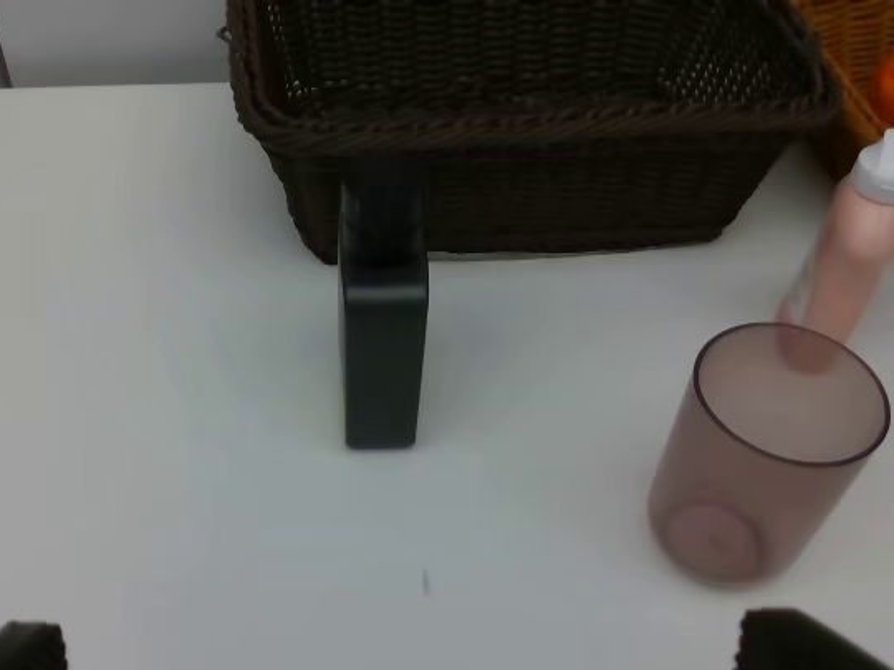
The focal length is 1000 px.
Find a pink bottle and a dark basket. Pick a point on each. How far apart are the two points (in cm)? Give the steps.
Pink bottle: pixel (830, 296), depth ≈ 46.6 cm
Dark basket: pixel (571, 124), depth ≈ 46.4 cm
Difference across the image ≈ 14.3 cm
Depth difference = 46.6 − 46.4 = 0.2 cm
Straight-line distance = √(difference across the image² + depth difference²) = √(14.3² + 0.2²) = 14.3 cm
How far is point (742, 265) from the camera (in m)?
0.56
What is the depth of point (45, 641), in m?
0.11
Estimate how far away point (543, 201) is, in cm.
51.0
